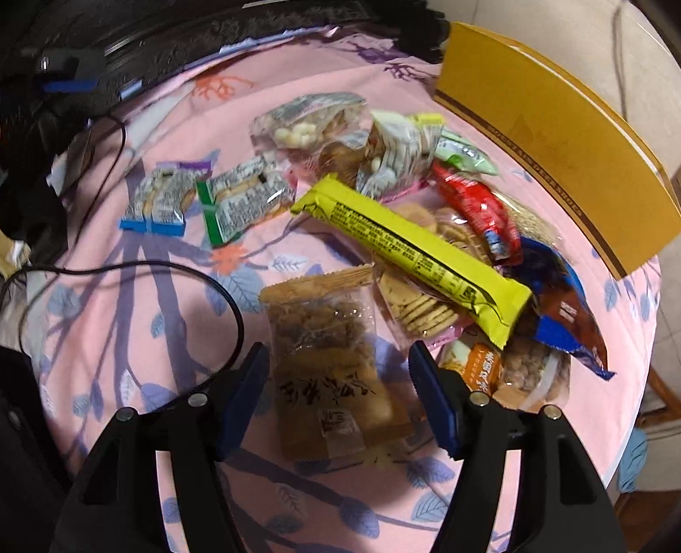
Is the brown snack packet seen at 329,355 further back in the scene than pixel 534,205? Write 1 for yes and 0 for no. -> 0
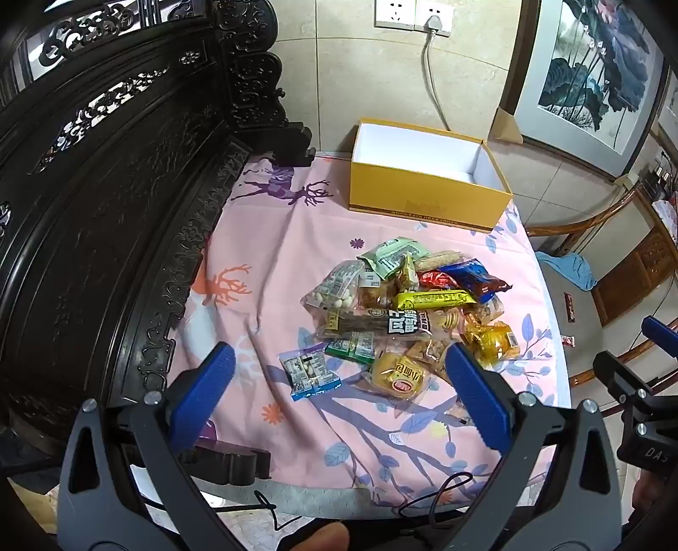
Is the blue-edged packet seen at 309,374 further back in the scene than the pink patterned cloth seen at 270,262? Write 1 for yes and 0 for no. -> 0
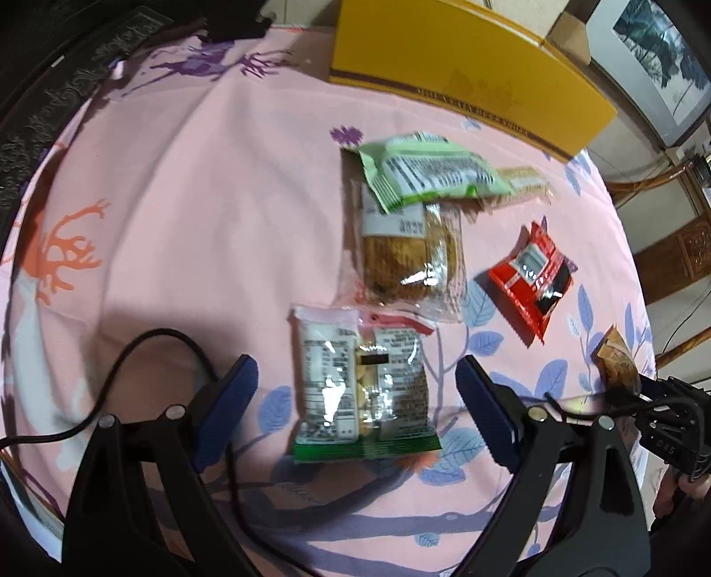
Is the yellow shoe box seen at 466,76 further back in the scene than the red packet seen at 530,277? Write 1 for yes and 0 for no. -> 1
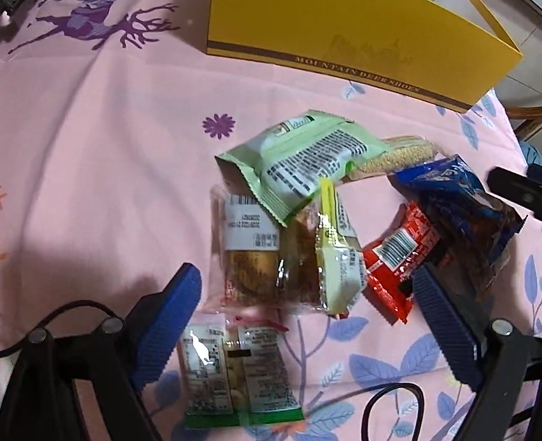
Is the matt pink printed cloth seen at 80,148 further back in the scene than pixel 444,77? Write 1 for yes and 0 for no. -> 0
